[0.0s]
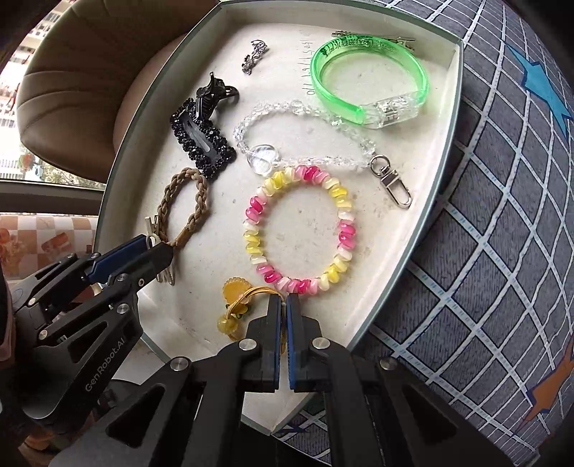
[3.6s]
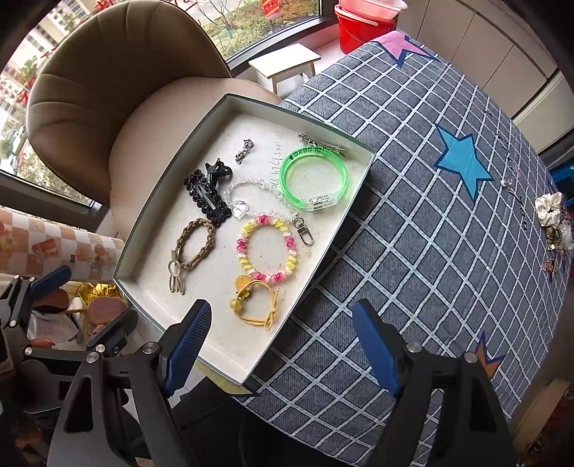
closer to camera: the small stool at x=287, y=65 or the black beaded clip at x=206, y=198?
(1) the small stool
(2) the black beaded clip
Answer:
2
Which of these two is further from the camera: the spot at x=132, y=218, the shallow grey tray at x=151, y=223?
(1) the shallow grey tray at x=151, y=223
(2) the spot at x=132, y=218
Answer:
2
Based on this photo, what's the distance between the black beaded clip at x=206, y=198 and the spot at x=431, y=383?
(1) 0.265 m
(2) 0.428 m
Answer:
1
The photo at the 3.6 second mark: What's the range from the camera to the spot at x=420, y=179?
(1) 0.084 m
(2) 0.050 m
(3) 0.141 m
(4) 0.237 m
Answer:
4
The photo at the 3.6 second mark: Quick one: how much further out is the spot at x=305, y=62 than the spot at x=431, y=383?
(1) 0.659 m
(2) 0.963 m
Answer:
1
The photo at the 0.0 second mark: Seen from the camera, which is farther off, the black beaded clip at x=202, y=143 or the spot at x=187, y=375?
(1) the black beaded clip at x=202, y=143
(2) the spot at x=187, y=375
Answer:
1
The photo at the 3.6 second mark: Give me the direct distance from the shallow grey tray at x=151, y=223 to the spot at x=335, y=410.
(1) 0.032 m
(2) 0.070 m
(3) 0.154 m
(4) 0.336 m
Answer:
4
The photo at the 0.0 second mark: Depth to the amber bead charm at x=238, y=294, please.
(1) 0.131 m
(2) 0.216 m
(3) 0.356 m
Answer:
1
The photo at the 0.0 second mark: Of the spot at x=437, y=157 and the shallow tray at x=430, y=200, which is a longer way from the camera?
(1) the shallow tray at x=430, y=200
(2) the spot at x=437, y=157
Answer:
2
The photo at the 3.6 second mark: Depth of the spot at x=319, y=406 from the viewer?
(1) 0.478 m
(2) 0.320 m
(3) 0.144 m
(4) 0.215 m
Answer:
4
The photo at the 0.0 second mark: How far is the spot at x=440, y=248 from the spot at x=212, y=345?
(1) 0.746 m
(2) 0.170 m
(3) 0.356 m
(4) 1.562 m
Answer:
2
